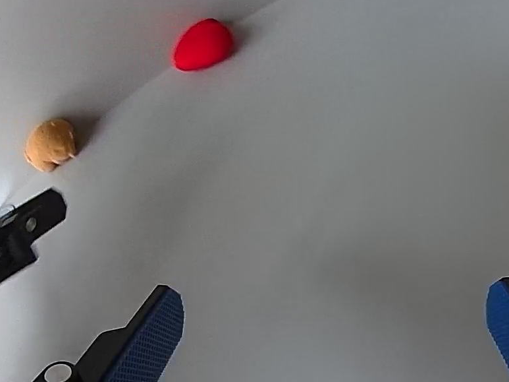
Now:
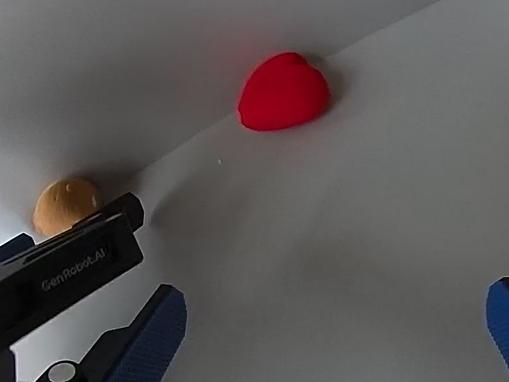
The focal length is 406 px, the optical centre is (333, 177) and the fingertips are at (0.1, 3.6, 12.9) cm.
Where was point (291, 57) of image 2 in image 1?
[211, 23]
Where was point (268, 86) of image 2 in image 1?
[198, 50]
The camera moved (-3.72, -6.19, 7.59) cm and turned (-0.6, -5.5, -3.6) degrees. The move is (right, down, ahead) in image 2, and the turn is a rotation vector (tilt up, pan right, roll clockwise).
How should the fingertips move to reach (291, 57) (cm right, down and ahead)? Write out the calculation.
Same point in image 1: (211, 23)
Lens distortion: too large to triangulate
Estimated depth ≈ 20.7 cm
Right of the camera ≈ -2.2 cm
Down from the camera ≈ -6.3 cm
Offset = (right, down, depth) - fingertips = (-2.2, -6.3, 20.7) - (0.1, 3.6, 12.9) = (-2.3, -9.9, 7.8) cm
Would closing now pinch that exact spot? no
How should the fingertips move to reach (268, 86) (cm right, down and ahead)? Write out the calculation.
Same point in image 1: (198, 50)
Lens distortion: too large to triangulate
Estimated depth ≈ 19.9 cm
Right of the camera ≈ -3.3 cm
Down from the camera ≈ -4.6 cm
Offset = (right, down, depth) - fingertips = (-3.3, -4.6, 19.9) - (0.1, 3.6, 12.9) = (-3.4, -8.2, 7.0) cm
Would closing now pinch that exact spot? no
